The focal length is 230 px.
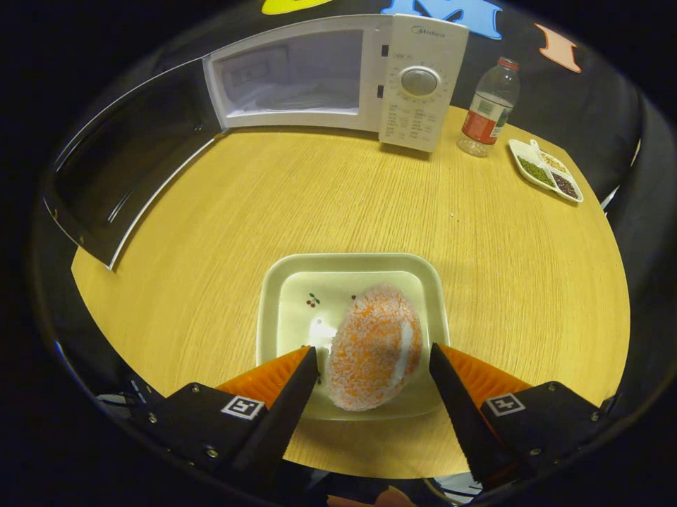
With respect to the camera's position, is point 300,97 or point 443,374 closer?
point 443,374

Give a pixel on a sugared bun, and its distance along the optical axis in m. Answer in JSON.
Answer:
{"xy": [373, 348], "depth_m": 0.120}

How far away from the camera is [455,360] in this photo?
4.21 inches

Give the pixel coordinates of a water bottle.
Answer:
[486, 110]

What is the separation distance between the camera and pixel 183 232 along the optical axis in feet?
0.768

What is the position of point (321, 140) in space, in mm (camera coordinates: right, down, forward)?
(-32, -194, 304)

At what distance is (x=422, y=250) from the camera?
0.199 meters

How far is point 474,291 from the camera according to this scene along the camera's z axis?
0.563ft

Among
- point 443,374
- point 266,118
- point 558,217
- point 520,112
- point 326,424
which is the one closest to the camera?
point 443,374

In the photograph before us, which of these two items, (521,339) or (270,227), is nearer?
(521,339)

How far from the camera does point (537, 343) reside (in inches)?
5.23

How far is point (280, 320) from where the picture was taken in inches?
6.97

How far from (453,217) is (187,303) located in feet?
0.968

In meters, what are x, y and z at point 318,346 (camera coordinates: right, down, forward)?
(-0.018, 0.081, 0.163)

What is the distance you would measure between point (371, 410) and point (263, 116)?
0.458 m

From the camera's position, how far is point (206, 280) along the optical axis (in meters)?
0.200

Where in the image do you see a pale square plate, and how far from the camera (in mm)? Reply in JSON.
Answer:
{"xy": [286, 302], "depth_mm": 184}

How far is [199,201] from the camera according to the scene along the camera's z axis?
258 millimetres

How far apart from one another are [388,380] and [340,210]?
18.1cm

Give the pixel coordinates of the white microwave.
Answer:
(419, 77)

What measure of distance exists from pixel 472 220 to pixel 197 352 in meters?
0.320
